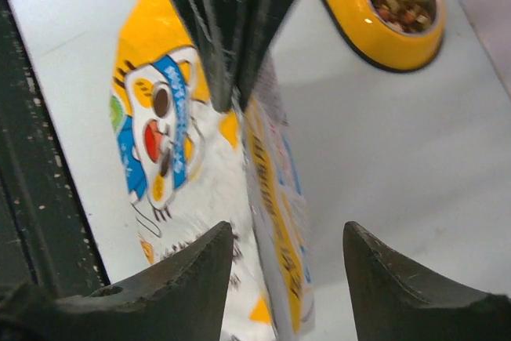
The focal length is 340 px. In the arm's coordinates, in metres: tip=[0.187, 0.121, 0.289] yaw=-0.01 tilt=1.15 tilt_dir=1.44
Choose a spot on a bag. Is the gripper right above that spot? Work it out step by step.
Bag: pixel (208, 164)
Spot straight below the gripper: (231, 258)
Gap right in the picture ≈ -0.034 m
Gap up in the picture ≈ 0.046 m
Picture right, in the arm's axes = (cos(yaw), sin(yaw)) = (cos(-0.01), sin(-0.01)) = (1.000, -0.010)
Picture up, in the arm's axes = (-sin(yaw), cos(yaw)) = (0.010, 1.000)
Move = gap right × picture right + gap up × picture up = -0.034 × (1.000, -0.010) + 0.046 × (0.010, 1.000) = (-0.034, 0.046) m
Target = tip + move = (0.187, 0.121) + (-0.034, 0.046) = (0.153, 0.167) m
Length of the move = √((-0.034)² + 0.046²) = 0.057 m
Lined up (within 0.02 m)? 0.057 ≥ 0.02, so no
